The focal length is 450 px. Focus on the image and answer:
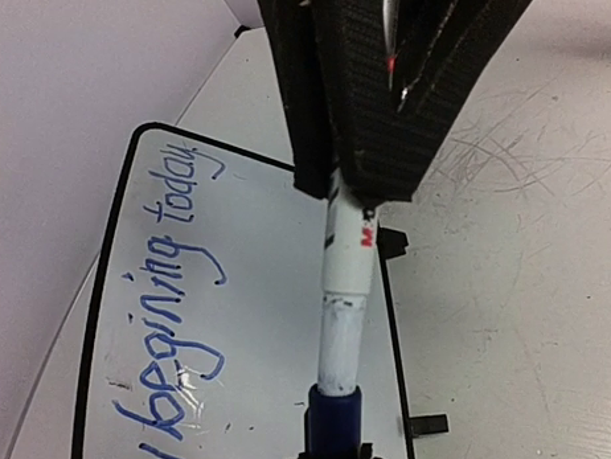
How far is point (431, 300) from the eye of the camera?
13.74 inches

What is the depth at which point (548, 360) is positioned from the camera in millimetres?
278

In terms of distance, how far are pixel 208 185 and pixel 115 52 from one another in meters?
0.49

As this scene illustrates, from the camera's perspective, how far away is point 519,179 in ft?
1.21

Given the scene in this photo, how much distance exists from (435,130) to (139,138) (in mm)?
270

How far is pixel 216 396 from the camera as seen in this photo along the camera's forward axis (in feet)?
0.77

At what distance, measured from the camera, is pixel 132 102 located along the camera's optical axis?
27.52 inches

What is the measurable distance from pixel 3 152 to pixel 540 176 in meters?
0.66

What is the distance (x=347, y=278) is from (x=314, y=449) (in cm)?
3.6

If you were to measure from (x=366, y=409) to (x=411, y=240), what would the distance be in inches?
6.54

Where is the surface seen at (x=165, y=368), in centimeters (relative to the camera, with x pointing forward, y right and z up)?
(22.9, -7.7, -7.4)

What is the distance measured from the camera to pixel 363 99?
0.245 ft

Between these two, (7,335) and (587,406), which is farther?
(7,335)

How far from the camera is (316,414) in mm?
84

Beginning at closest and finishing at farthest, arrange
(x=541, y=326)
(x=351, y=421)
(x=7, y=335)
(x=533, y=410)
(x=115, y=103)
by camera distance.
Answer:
(x=351, y=421) < (x=533, y=410) < (x=541, y=326) < (x=7, y=335) < (x=115, y=103)

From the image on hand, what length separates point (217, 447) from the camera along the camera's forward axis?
0.22 meters

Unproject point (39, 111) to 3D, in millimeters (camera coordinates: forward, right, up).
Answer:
(573, -394, 174)

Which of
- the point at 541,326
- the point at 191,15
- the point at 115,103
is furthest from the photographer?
the point at 191,15

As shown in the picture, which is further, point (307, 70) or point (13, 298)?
point (13, 298)

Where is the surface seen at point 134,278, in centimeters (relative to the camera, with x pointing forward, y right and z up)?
(24.8, -10.0, -2.8)

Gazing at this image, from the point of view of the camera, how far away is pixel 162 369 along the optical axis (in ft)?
0.75

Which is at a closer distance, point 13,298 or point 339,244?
point 339,244

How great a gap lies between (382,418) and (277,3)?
26.4cm
